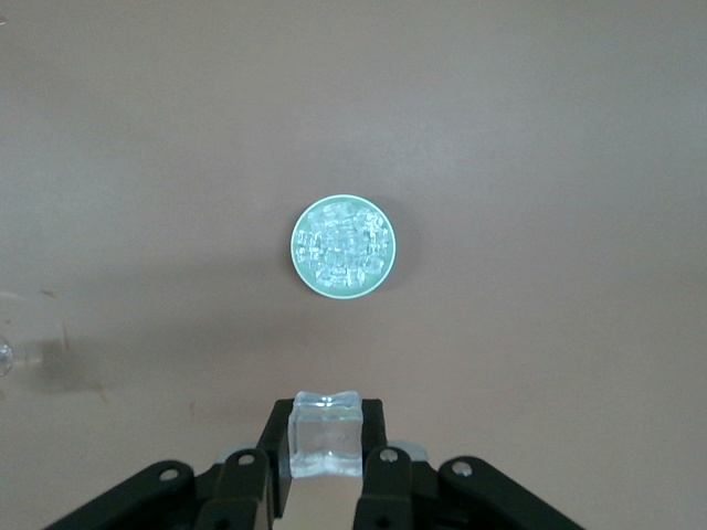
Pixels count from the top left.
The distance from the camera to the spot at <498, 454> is 0.65 m.
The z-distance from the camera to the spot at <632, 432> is 0.65 m.
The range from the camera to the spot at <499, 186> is 0.59 m.
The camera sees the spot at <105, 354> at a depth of 0.62 m.
